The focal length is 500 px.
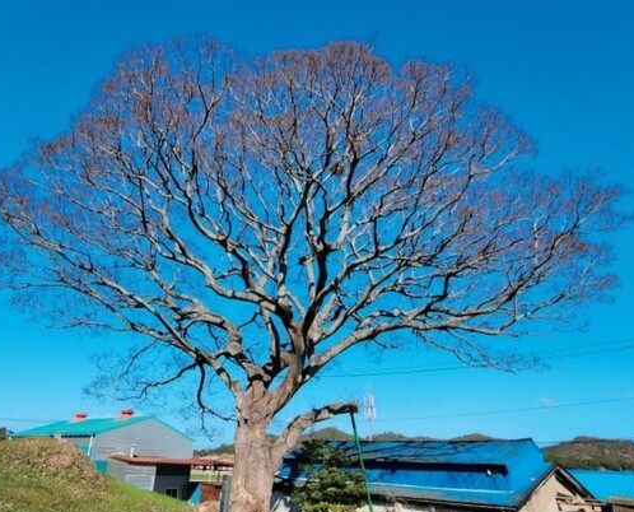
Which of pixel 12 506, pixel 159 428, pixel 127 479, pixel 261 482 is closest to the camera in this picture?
pixel 12 506

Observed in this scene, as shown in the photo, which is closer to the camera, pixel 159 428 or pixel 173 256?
pixel 173 256

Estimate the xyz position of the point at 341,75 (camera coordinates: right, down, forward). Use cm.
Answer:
(48, -348, 965)

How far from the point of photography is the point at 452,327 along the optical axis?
43.3ft

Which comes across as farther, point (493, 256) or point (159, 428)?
point (159, 428)

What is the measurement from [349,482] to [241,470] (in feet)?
13.1

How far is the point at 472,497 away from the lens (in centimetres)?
1326

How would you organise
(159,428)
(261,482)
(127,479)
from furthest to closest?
(159,428), (127,479), (261,482)

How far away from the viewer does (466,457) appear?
15168mm

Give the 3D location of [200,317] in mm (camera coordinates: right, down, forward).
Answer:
(-3040, 1607, 12948)

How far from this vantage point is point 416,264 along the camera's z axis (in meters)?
12.0

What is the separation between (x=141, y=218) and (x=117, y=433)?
26.1 metres

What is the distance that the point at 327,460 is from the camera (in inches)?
595

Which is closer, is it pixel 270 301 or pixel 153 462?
pixel 270 301

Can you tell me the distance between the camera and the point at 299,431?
12.7 metres

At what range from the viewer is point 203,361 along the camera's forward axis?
1300cm

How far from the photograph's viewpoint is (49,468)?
8.52 m

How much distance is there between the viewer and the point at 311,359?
1272 cm

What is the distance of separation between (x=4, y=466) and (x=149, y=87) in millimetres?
7420

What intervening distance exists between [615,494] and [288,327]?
53.8 ft

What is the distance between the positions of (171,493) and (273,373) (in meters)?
20.6

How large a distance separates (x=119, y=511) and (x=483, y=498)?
31.5 feet

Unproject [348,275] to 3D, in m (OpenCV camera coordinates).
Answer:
(0.76, 0.48, 12.14)
